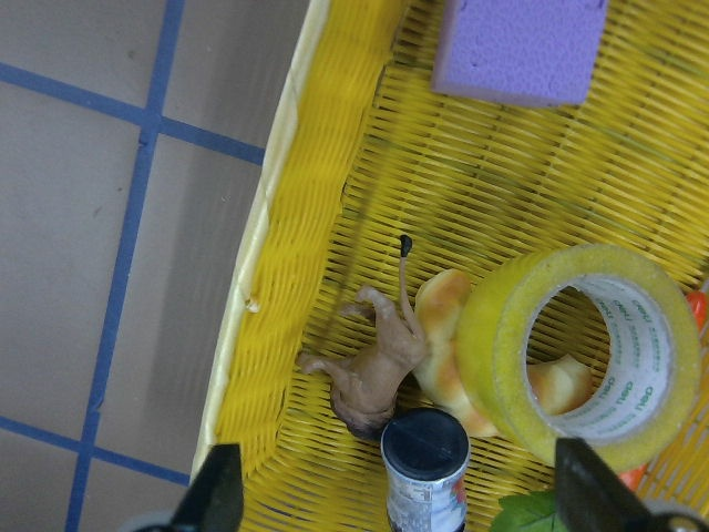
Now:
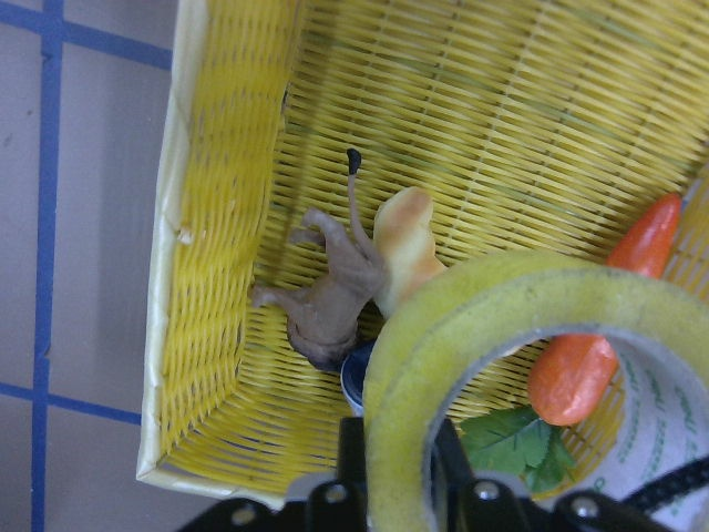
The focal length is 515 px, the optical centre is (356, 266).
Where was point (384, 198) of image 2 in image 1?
[426, 278]
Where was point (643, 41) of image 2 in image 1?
[658, 154]
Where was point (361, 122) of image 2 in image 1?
[409, 211]
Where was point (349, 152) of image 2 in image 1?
[402, 238]
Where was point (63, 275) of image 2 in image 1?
[126, 334]
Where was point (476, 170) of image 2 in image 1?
[509, 256]
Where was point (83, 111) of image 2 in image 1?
[166, 191]
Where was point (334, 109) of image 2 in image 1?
[386, 199]
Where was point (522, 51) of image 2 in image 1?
[552, 158]
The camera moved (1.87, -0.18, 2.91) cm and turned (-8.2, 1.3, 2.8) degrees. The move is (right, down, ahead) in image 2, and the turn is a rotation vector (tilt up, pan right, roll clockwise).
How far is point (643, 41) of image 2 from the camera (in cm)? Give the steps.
In image 1: (658, 154)
Lens distortion: small
Corrected for the turn = (658, 154) rotated by (8.2, -1.3, -2.8) degrees = (648, 61)
Disparity in y = 61 - 41 = 20 px
Pixels from centre = 61 - 266 = -205 px
Depth = (focal length * move down - pixels from centre * move ahead) / disparity = (515 * (-0.18) - (-205) * 2.91) / 20 = (-92.7 - (-596.55)) / 20 = 503.85 / 20 = 25.2 cm
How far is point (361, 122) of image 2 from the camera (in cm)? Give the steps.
In image 1: (409, 211)
Lens distortion: small
Corrected for the turn = (409, 211) rotated by (8.2, -1.3, -2.8) degrees = (394, 133)
Disparity in x = 394 - 361 = 33 px
Pixels from centre = 394 - 356 = 38 px
Depth = (focal length * move right - pixels from centre * move ahead) / disparity = (515 * 1.87 - 38 * 2.91) / 33 = (963.05 - 110.58) / 33 = 852.47 / 33 = 25.8 cm
